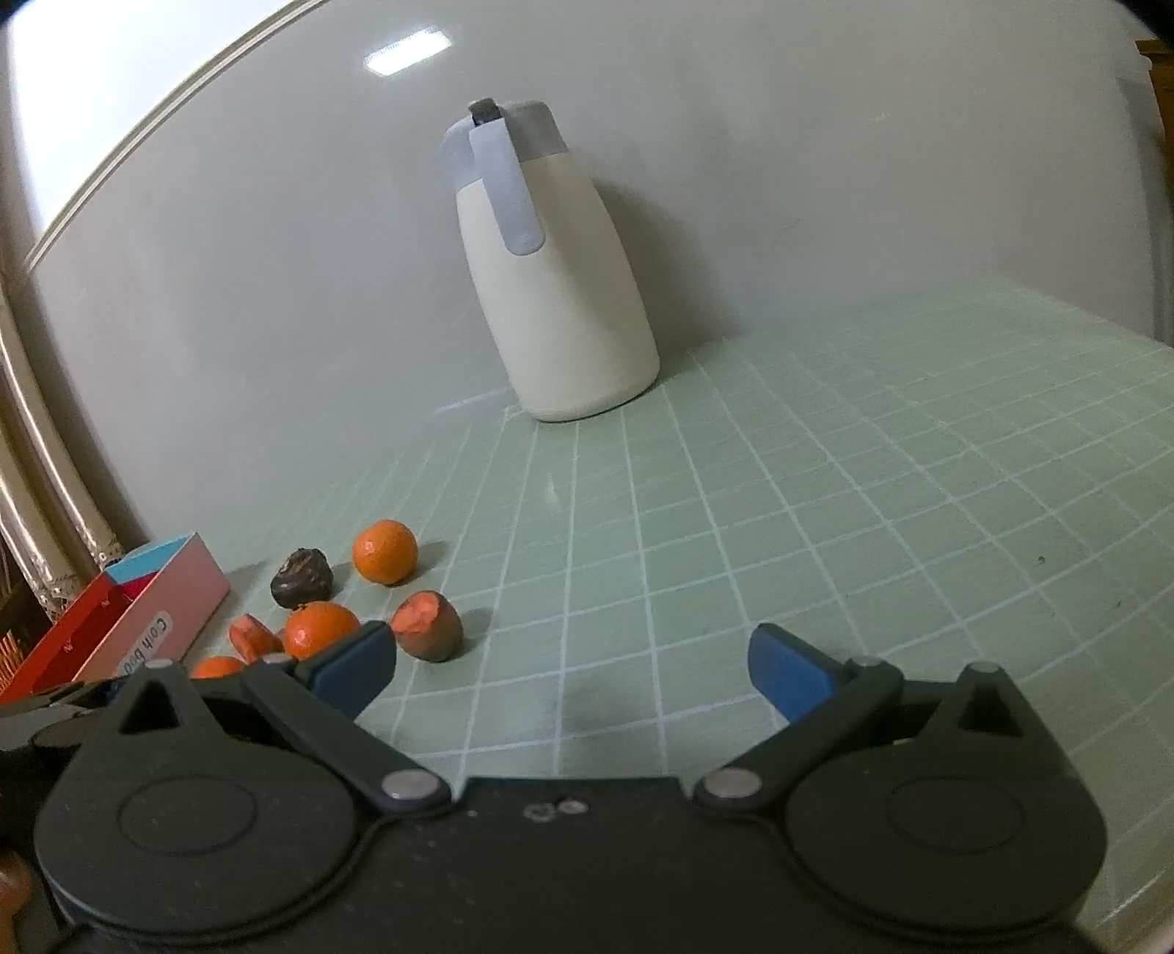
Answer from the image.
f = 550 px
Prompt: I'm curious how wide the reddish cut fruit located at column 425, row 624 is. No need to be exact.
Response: Approximately 3 cm.

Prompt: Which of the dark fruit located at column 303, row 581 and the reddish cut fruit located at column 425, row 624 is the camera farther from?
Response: the dark fruit

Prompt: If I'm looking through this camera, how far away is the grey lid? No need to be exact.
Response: Estimated at 34 cm.

